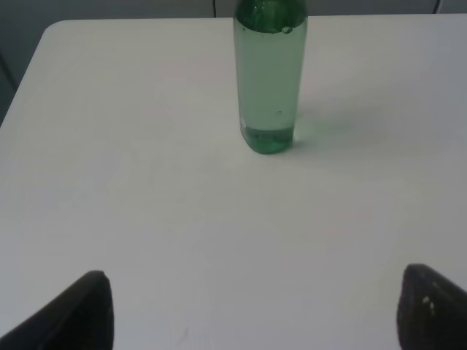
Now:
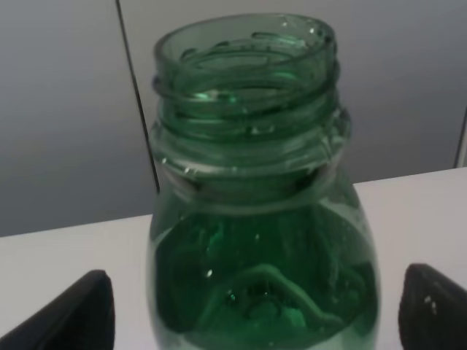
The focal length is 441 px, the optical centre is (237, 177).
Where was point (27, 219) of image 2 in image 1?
[122, 16]
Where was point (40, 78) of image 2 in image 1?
out of view
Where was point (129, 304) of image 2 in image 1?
[200, 62]
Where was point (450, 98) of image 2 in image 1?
out of view
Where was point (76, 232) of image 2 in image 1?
[168, 23]
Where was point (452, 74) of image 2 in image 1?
out of view
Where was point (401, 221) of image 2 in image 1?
[361, 43]
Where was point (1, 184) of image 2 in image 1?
out of view
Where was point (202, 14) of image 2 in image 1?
out of view
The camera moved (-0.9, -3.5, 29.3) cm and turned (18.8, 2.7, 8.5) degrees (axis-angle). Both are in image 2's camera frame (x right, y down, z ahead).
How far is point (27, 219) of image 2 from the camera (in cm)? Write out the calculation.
Same point in image 1: (122, 16)
Lens distortion: small
Corrected for the turn = (122, 16) rotated by (-18.8, -2.7, -8.5) degrees = (95, 185)
Parallax in x = 95 − 27 = 68 px
Pixels from centre = 95 − 237 = -142 px
Depth = (focal length × move right − pixels from centre × move ahead) / parallax = (441 × (-0.9) − (-142) × 29.3) / 68 = (-396.9 − (-4160.6)) / 68 = 3763.7 / 68 = 55.3 cm
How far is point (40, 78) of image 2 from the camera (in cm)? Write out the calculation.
Same point in image 1: out of view, so can't triangulate
Depth ≈ 46.4 cm
